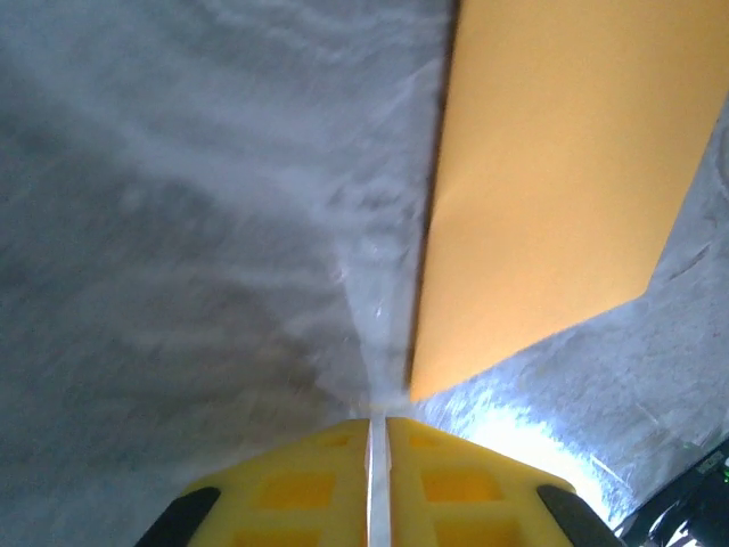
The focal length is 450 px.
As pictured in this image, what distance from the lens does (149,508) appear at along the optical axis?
0.073 m

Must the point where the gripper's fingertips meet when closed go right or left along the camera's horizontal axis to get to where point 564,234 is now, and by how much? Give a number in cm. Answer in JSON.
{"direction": "right", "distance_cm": 4.5}

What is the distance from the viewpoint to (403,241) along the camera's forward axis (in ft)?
0.257

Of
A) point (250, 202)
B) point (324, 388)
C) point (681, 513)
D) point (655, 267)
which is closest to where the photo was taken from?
point (250, 202)

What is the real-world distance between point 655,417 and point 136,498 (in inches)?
9.61

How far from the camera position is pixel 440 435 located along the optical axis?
79mm

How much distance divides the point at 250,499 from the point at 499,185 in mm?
68

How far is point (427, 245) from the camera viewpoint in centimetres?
8.2

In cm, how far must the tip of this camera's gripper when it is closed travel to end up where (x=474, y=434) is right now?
4.4

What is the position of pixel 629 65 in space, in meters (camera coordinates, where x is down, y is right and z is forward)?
(-0.043, 0.054, 0.092)

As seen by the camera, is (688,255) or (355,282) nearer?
(355,282)

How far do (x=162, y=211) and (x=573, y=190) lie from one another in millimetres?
85

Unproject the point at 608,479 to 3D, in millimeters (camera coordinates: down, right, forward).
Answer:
(106, 124, 230)

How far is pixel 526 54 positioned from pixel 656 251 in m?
0.094

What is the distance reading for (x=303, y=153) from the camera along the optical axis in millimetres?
61

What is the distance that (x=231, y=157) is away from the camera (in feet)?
0.185

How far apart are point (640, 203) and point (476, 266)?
60mm

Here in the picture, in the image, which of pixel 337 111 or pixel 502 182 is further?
pixel 502 182

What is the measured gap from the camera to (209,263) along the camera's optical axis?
6.1 centimetres

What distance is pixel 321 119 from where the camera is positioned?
0.060 meters

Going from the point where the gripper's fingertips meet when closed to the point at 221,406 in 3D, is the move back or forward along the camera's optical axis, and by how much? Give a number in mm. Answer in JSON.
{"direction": "back", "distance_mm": 20}

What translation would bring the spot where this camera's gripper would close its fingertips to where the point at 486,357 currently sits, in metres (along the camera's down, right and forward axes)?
(-0.015, 0.028, 0.017)

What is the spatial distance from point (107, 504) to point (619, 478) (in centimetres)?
25.8

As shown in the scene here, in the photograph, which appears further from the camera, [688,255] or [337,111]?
[688,255]

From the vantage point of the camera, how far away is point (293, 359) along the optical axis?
76 mm

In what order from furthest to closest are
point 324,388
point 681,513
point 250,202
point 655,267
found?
1. point 681,513
2. point 655,267
3. point 324,388
4. point 250,202

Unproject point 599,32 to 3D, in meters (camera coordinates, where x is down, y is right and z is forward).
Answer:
(-0.045, 0.043, 0.082)
